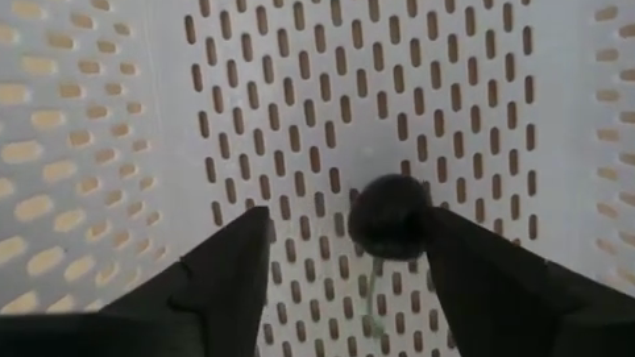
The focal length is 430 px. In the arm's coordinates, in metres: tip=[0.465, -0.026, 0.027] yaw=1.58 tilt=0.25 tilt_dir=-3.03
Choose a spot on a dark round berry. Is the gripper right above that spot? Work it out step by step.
Dark round berry: at (389, 216)
Going straight down, the gripper lands at: (350, 221)
Offset right in the image ~ 0.010 m
Offset up in the image ~ 0.003 m
Image right, in the arm's axes = (cos(yaw), sin(yaw)) = (cos(1.58), sin(1.58)) = (-0.009, 1.000)
Image up, in the arm's axes = (-sin(yaw), cos(yaw)) = (-1.000, -0.009)
Move = offset right * image right + offset up * image up = 0.010 * (-0.009, 1.000) + 0.003 * (-1.000, -0.009) = (-0.003, 0.010) m
Target = tip + move = (0.465, -0.026) + (-0.003, 0.010) = (0.462, -0.016) m
Length of the move = sqrt((-0.003)**2 + 0.010**2) = 0.010 m
Lined up (within 0.02 m)? 0.010 < 0.02, so yes
